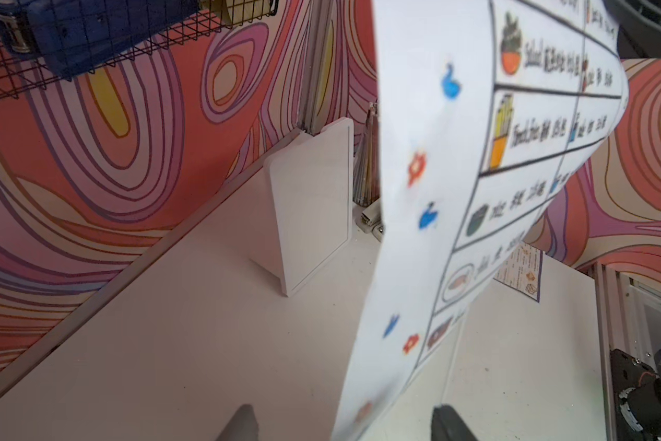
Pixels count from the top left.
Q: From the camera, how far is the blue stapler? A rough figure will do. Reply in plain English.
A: Estimated at 18cm.
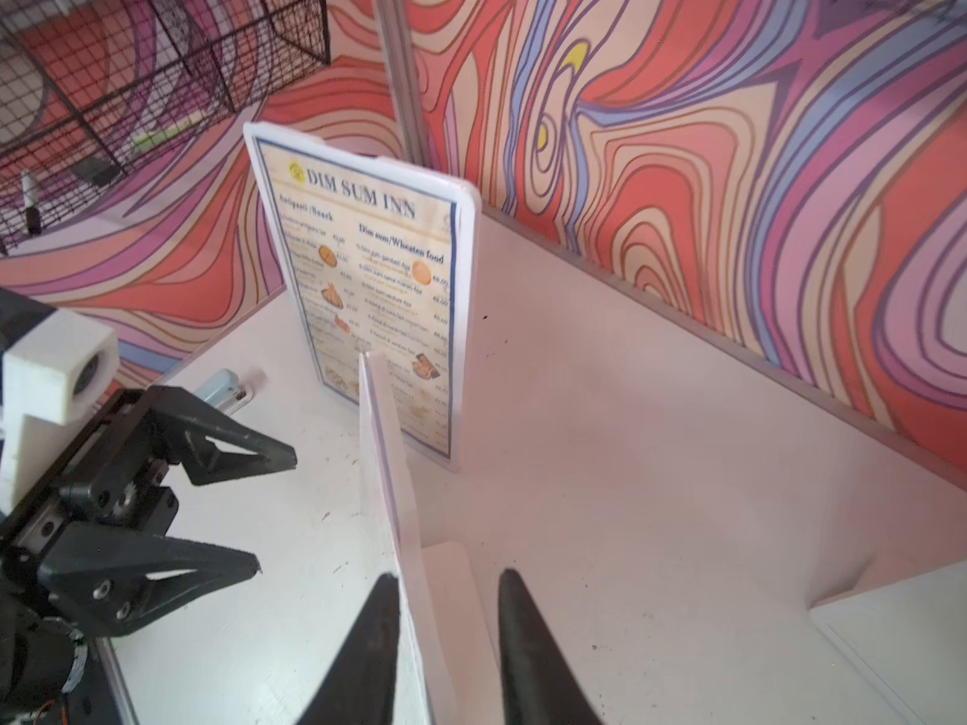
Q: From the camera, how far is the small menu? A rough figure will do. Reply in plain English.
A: Estimated at 33cm.
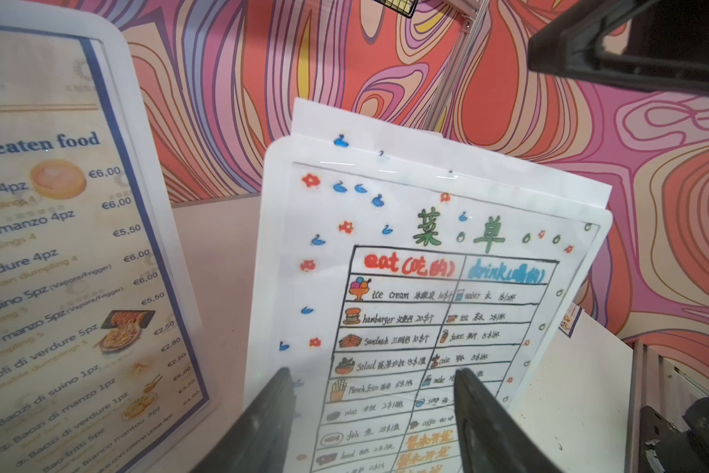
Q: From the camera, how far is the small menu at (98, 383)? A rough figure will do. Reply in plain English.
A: Estimated at 17cm.
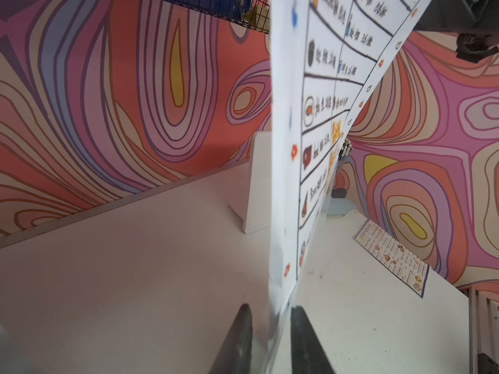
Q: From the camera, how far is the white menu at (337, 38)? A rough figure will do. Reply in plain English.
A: Estimated at 8cm.
